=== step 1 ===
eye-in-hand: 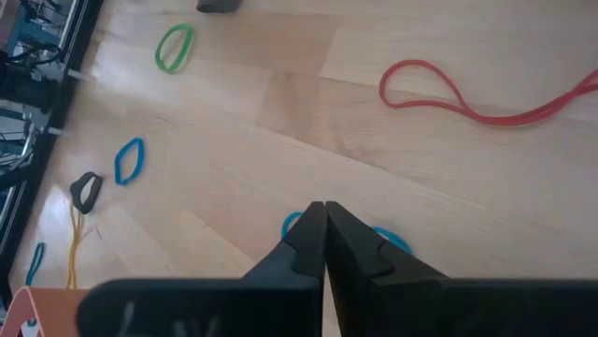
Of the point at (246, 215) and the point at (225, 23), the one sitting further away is the point at (225, 23).
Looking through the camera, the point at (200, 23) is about 331 mm away.
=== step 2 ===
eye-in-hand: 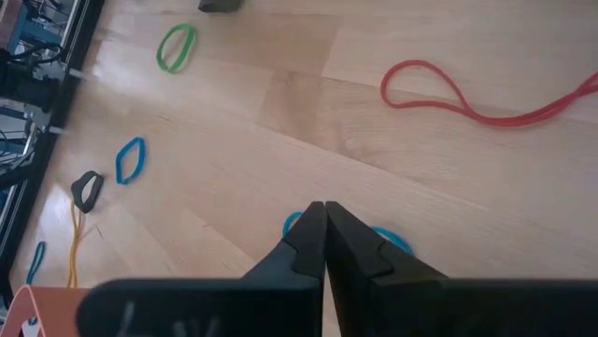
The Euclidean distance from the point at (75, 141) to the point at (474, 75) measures 584 mm.
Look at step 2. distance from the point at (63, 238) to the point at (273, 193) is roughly 416 mm
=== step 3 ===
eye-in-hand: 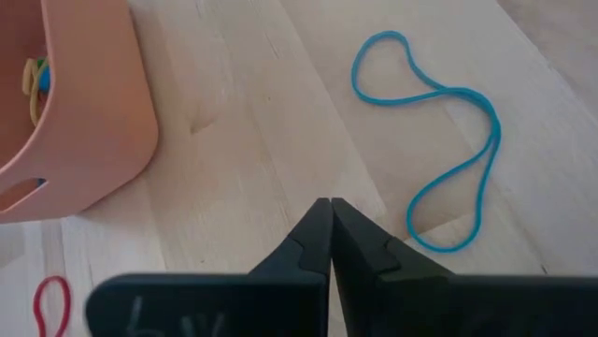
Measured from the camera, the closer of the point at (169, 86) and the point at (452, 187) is the point at (452, 187).
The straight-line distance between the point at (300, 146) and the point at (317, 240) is 103 mm.
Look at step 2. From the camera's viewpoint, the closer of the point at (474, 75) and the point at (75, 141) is the point at (474, 75).
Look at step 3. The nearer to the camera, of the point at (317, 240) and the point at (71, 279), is the point at (317, 240).
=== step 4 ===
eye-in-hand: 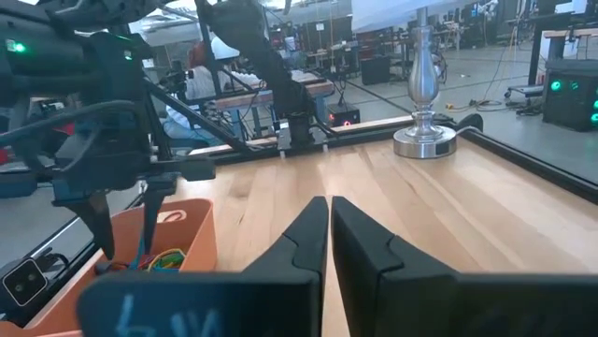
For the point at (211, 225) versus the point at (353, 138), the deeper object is the point at (353, 138).
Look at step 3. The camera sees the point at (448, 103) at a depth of 148 mm.
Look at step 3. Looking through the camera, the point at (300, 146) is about 174 mm away.
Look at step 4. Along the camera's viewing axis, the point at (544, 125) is 2779 mm out.
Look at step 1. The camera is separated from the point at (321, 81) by 215 mm.
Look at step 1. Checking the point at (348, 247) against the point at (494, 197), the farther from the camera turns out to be the point at (494, 197).
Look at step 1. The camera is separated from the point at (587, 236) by 120 mm.
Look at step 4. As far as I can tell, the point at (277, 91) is 645 mm from the camera.
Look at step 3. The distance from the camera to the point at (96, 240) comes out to 222 mm.
